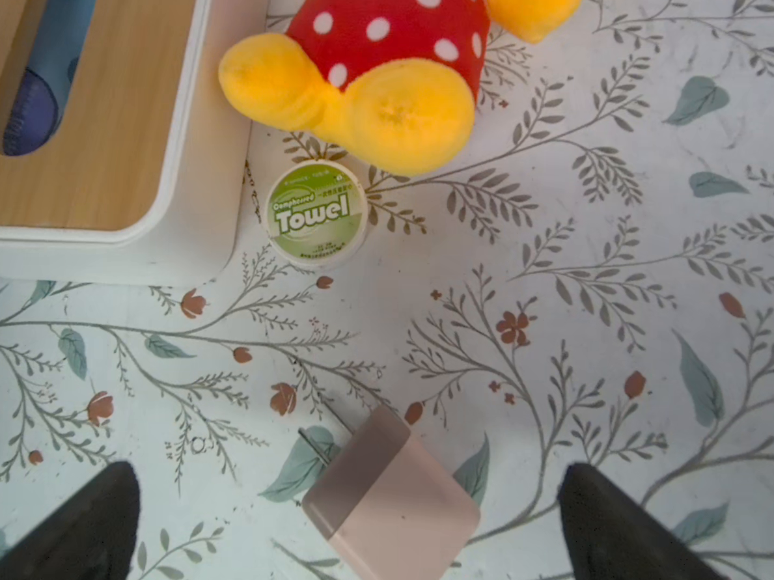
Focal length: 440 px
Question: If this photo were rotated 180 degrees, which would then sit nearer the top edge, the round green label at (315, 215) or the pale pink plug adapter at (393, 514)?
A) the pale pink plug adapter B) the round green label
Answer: A)

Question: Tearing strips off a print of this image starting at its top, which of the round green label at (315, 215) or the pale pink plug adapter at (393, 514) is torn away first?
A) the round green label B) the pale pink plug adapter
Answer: A)

